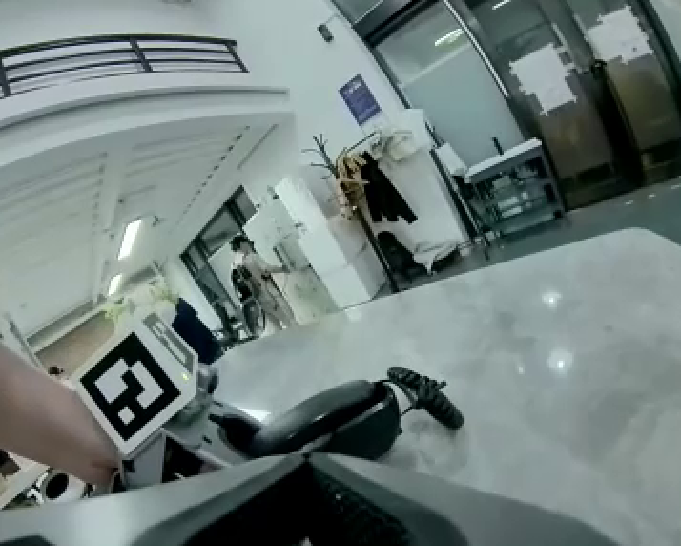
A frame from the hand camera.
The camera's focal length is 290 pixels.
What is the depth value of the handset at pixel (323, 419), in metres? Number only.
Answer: 0.19
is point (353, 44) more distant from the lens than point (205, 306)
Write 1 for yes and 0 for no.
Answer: 0
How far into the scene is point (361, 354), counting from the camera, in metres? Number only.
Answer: 0.45
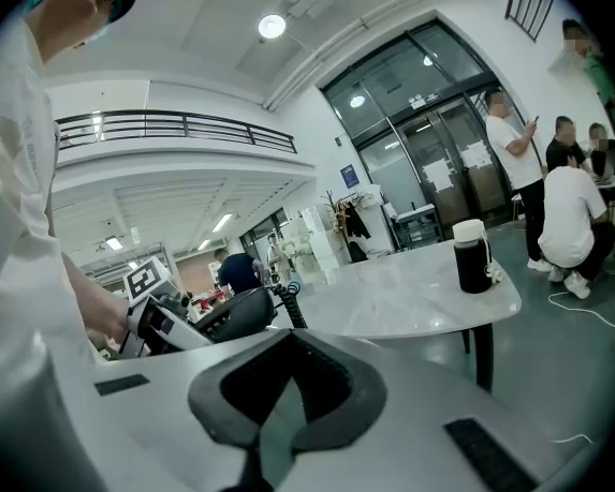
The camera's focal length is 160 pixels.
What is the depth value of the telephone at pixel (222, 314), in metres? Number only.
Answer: 0.20
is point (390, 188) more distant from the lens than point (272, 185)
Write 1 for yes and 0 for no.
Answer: 0
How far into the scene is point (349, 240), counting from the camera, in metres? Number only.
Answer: 3.38
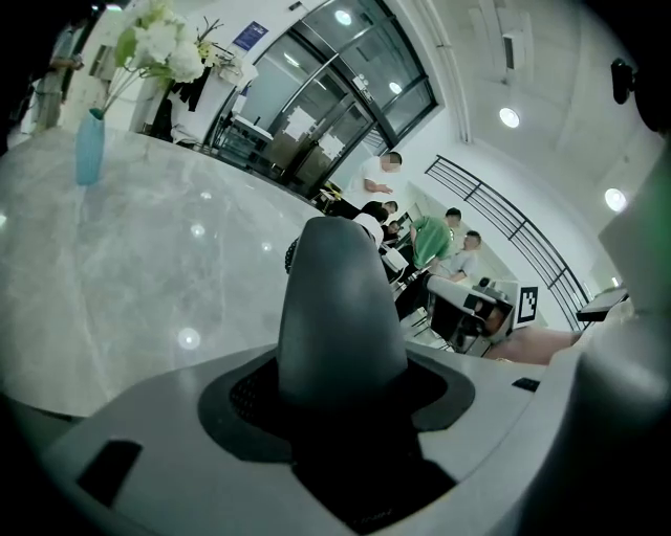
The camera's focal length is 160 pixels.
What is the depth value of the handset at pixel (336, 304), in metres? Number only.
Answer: 0.08
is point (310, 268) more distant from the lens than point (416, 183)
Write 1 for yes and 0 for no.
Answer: 0
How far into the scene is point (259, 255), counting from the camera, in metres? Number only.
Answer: 0.29
